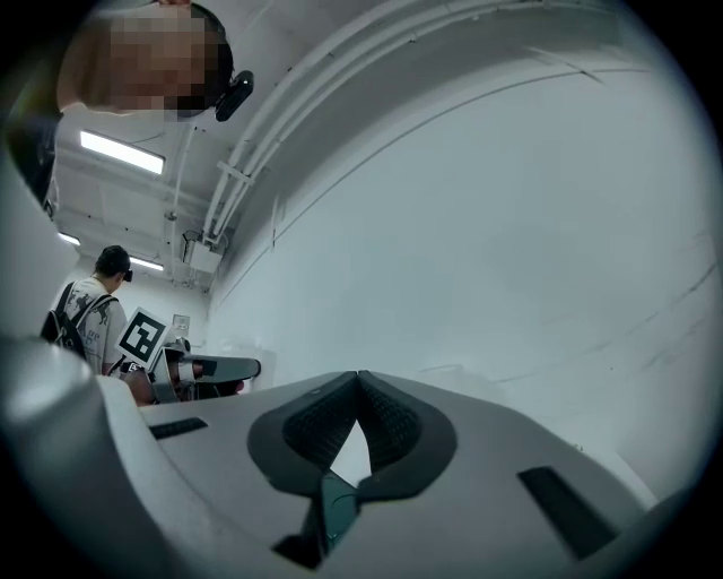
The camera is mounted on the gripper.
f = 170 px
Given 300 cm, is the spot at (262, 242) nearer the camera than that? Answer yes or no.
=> yes
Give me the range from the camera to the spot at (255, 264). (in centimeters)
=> 164.7
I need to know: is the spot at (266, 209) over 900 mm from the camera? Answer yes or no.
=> yes
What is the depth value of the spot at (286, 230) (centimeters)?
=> 131.0
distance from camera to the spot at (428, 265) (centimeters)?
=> 53.5
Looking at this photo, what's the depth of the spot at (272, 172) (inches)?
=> 84.8
